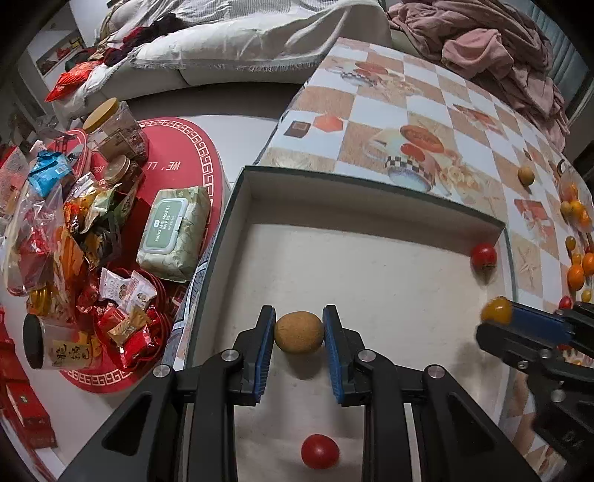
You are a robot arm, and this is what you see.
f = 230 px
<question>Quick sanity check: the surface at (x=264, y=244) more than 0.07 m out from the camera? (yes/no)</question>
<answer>Yes.</answer>
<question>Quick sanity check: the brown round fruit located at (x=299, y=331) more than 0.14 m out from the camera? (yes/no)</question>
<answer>No.</answer>
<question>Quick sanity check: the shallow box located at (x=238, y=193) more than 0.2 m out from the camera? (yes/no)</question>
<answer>No.</answer>
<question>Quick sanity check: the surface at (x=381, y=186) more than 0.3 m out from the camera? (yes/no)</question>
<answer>No.</answer>
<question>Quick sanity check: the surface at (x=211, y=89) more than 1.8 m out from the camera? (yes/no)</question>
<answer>No.</answer>
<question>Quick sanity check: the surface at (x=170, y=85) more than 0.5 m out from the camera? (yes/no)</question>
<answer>Yes.</answer>
